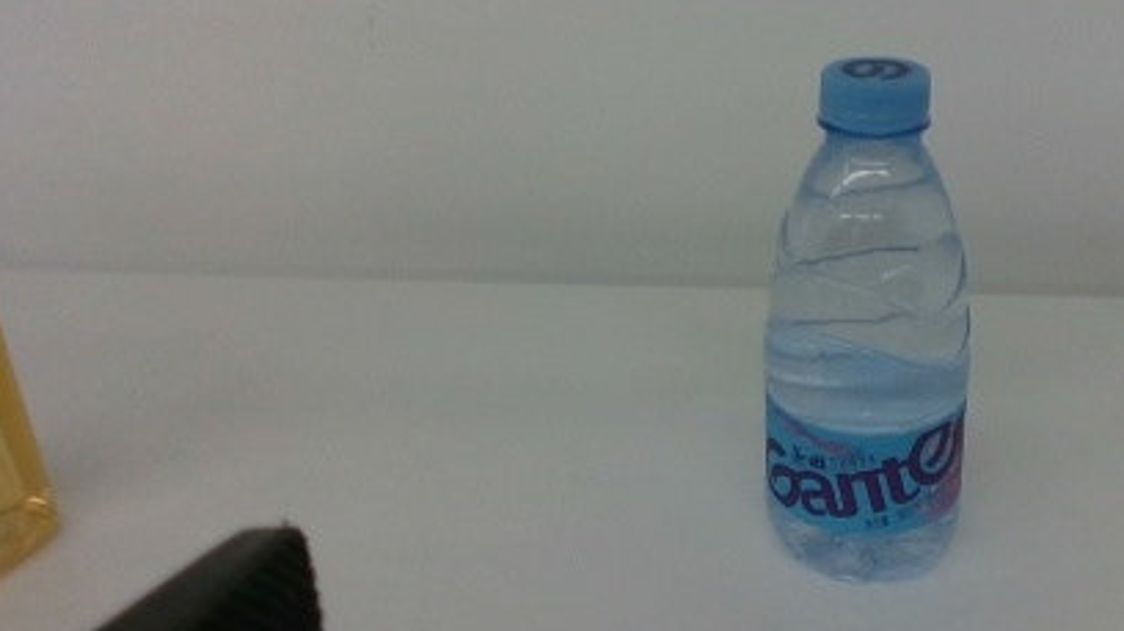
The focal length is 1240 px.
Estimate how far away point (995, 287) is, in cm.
65.0
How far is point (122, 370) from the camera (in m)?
0.53
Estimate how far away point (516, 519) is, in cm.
43.5
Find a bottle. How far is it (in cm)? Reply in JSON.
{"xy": [866, 326], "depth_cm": 34.9}
